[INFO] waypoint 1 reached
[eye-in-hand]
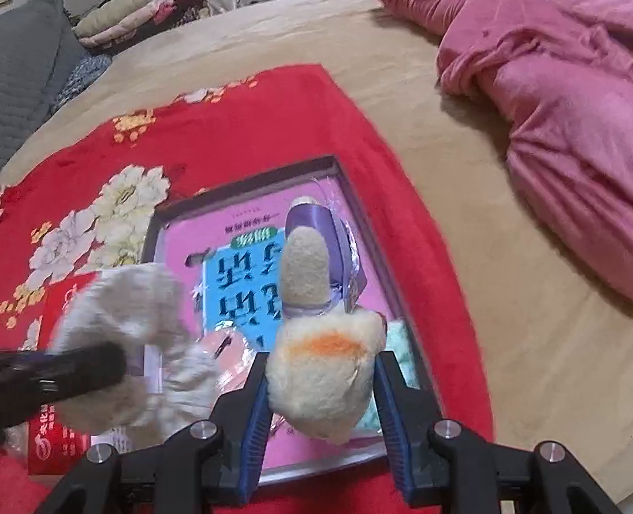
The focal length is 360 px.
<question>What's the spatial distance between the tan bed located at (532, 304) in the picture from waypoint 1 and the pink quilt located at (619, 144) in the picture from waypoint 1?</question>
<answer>As the crow flies, the tan bed located at (532, 304) in the picture from waypoint 1 to the pink quilt located at (619, 144) in the picture from waypoint 1 is 175 millimeters.</answer>
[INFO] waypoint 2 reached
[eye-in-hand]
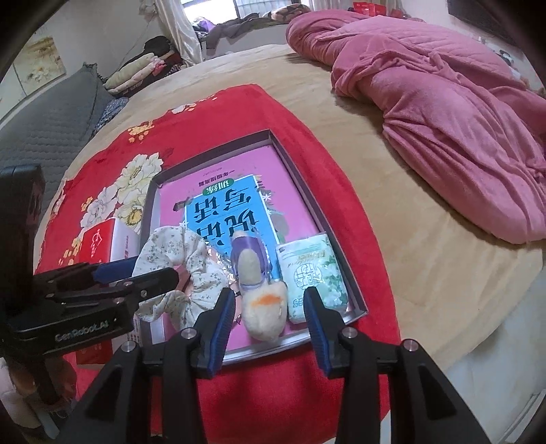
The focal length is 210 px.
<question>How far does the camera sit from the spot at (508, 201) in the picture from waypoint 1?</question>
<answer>The distance between the camera and the spot at (508, 201) in the picture from waypoint 1 comes out to 338 millimeters.</answer>
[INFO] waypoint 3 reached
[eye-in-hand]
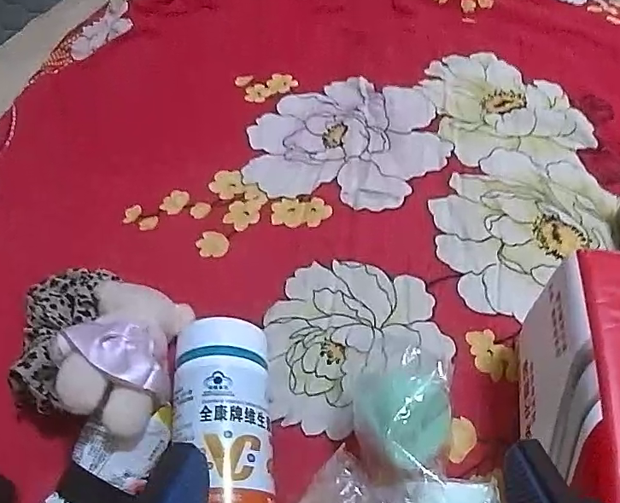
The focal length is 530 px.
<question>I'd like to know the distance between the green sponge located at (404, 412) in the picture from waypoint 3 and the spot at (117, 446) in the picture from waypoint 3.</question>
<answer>A straight line from the green sponge located at (404, 412) in the picture from waypoint 3 to the spot at (117, 446) in the picture from waypoint 3 would be 137 millimeters long.</answer>
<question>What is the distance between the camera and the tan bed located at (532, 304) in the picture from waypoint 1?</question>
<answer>The tan bed located at (532, 304) in the picture from waypoint 1 lies at roughly 262 millimeters from the camera.</answer>
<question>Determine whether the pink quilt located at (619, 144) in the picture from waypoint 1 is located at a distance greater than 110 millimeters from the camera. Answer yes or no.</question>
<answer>yes</answer>
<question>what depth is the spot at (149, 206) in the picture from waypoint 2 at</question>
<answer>Relative to the camera, the spot at (149, 206) in the picture from waypoint 2 sits at a depth of 292 millimeters.</answer>
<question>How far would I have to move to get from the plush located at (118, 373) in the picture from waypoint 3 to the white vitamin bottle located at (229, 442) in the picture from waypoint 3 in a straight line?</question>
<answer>The Euclidean distance from the plush located at (118, 373) in the picture from waypoint 3 to the white vitamin bottle located at (229, 442) in the picture from waypoint 3 measures 60 millimeters.</answer>
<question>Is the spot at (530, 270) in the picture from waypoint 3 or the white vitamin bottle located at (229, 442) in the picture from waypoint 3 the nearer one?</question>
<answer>From the camera's viewpoint, the closer of the spot at (530, 270) in the picture from waypoint 3 and the white vitamin bottle located at (229, 442) in the picture from waypoint 3 is the white vitamin bottle located at (229, 442) in the picture from waypoint 3.</answer>
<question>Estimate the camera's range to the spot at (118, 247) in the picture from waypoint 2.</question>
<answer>The distance between the lens and the spot at (118, 247) in the picture from waypoint 2 is 199 millimeters.</answer>
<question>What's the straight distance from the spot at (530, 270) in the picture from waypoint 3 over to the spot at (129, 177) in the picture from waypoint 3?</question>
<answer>The spot at (530, 270) in the picture from waypoint 3 and the spot at (129, 177) in the picture from waypoint 3 sit about 307 millimeters from each other.</answer>
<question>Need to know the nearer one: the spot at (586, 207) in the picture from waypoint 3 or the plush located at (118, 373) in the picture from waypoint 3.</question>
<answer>Between the spot at (586, 207) in the picture from waypoint 3 and the plush located at (118, 373) in the picture from waypoint 3, the one closer to the camera is the plush located at (118, 373) in the picture from waypoint 3.</answer>
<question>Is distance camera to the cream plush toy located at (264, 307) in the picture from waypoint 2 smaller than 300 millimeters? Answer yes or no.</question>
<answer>yes</answer>
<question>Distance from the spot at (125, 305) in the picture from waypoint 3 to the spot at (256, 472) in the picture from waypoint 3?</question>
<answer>Taking depth into account, the spot at (256, 472) in the picture from waypoint 3 and the spot at (125, 305) in the picture from waypoint 3 are 118 millimeters apart.</answer>
